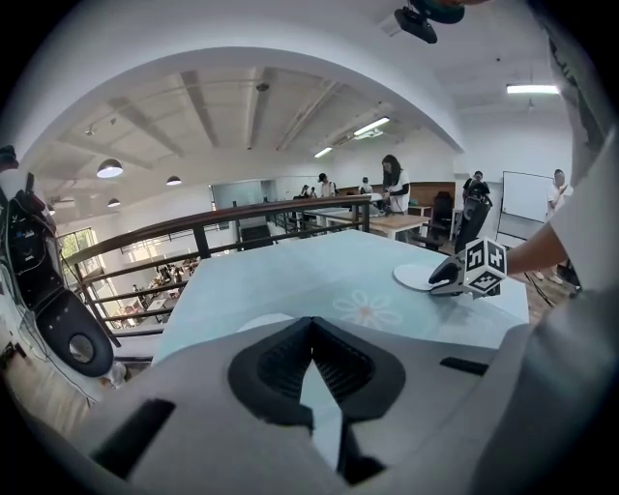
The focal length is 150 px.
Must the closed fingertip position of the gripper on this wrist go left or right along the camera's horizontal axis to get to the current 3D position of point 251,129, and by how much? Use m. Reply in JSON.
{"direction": "left", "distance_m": 1.680}

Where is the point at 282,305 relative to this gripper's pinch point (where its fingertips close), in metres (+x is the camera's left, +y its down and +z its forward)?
(0.070, 0.093, 0.234)

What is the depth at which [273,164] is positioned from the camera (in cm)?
551.1

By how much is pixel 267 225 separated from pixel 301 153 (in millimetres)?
3502

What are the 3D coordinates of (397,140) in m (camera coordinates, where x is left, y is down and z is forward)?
(-2.727, -3.205, 3.434)

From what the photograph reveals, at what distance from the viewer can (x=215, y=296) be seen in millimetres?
378

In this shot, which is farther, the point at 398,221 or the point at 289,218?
the point at 289,218

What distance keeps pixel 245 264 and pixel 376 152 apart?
565.5 cm

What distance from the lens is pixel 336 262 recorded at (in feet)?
1.835

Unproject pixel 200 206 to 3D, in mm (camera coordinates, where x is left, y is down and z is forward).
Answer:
(4250, -1584, 4936)

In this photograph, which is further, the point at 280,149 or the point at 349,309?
the point at 280,149

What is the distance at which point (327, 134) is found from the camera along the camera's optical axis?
173.90 inches

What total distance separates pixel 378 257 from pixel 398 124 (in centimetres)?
469.1

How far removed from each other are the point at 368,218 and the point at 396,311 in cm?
107.8

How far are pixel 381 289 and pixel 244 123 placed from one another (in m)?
5.364

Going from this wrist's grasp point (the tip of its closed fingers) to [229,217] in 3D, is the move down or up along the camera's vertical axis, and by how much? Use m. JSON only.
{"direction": "up", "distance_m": 0.216}

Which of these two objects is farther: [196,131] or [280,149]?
[280,149]

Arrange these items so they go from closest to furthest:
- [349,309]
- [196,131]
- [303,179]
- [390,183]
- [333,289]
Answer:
[349,309], [333,289], [390,183], [196,131], [303,179]

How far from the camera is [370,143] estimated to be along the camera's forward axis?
4.345m

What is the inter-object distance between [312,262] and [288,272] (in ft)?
0.366

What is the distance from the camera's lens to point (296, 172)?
19.258ft

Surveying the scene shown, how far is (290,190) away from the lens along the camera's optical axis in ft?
19.612

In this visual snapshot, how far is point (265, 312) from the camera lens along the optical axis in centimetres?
31.8

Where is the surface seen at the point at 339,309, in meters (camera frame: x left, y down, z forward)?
(-0.074, 0.147, 0.317)

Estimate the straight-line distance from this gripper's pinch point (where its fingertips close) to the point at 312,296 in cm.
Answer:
27.4

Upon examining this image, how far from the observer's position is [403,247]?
0.644 meters

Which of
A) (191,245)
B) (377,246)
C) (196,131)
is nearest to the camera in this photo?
(377,246)
